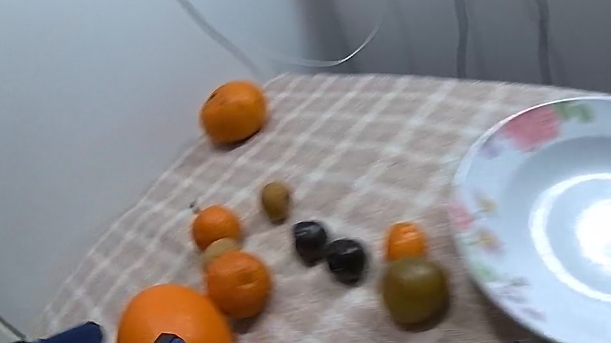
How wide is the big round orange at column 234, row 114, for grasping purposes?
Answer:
roughly 3 inches
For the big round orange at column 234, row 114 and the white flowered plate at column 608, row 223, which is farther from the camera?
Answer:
the big round orange
